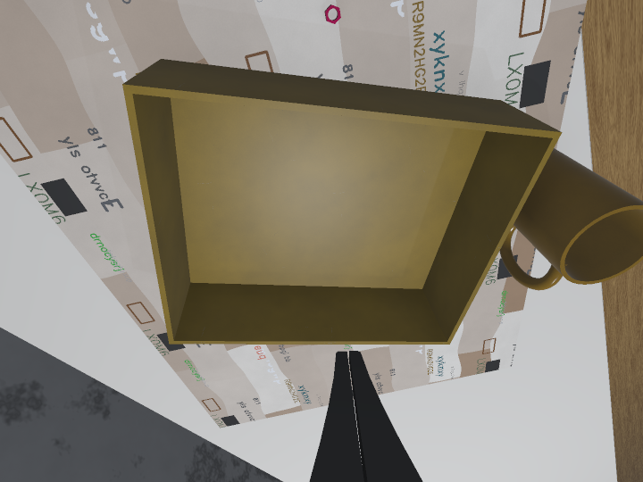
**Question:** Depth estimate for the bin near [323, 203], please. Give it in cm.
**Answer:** 32 centimeters

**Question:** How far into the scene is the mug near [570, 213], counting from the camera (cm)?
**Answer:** 24 centimeters

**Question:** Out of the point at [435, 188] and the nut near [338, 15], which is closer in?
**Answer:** The nut near [338, 15]

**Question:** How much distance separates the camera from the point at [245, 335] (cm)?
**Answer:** 31 centimeters

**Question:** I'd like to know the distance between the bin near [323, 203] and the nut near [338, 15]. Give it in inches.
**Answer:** 6 inches

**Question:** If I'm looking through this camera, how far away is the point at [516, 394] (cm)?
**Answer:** 57 centimeters

